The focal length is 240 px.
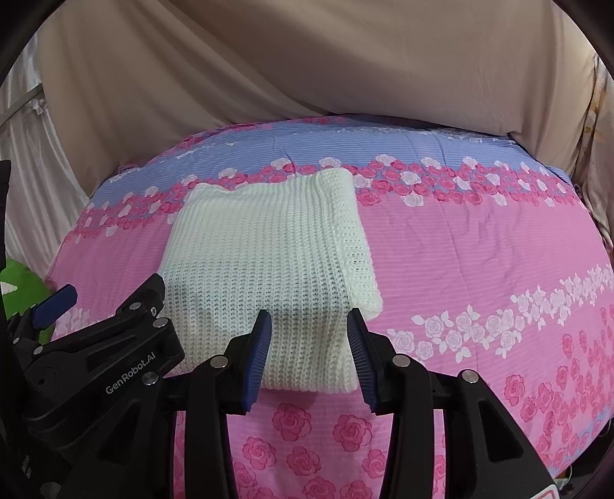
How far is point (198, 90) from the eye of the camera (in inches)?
17.35

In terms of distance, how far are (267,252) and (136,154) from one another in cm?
67.6

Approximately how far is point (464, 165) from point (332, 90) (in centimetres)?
33.4

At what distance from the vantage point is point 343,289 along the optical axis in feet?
0.62

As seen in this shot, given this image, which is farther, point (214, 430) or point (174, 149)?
point (174, 149)

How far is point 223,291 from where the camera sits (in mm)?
200

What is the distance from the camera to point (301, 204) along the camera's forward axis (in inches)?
10.27

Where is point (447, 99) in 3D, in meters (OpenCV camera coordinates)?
(0.319, -0.355, 0.364)

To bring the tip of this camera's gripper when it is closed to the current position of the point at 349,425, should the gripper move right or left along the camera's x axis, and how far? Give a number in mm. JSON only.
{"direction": "right", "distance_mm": 41}

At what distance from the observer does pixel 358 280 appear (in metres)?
0.20

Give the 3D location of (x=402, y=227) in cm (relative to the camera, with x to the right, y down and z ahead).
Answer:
(13.3, -4.1, 30.1)

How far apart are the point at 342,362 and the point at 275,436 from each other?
0.338ft

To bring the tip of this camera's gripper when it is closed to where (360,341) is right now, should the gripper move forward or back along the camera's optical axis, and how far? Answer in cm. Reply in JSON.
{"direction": "back", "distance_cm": 3.1}

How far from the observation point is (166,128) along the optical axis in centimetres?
51.4

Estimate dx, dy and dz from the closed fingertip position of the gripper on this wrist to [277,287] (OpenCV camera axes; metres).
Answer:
(-0.025, -0.011, 0.070)

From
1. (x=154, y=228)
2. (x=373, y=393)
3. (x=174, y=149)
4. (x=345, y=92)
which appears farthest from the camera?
(x=174, y=149)

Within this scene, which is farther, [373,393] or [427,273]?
[427,273]

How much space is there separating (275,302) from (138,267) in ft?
0.86

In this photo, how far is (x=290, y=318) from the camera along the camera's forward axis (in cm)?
18.7

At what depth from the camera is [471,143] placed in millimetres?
410

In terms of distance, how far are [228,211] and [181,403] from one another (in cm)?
23.6

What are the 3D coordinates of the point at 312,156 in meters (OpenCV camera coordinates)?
(0.015, -0.190, 0.414)

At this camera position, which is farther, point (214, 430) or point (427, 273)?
point (427, 273)

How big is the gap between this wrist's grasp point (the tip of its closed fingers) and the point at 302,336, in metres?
0.06

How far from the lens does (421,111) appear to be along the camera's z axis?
1.393ft

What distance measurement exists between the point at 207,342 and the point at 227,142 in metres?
0.48

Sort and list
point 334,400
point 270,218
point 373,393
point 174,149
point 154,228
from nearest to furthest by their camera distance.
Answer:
point 373,393, point 334,400, point 270,218, point 154,228, point 174,149
